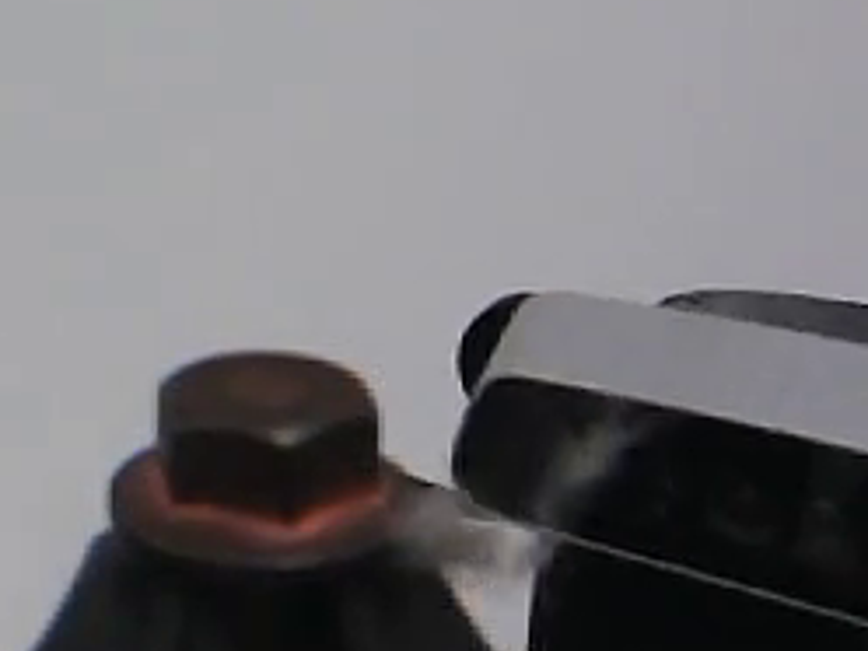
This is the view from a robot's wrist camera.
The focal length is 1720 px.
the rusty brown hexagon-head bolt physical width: 14 millimetres
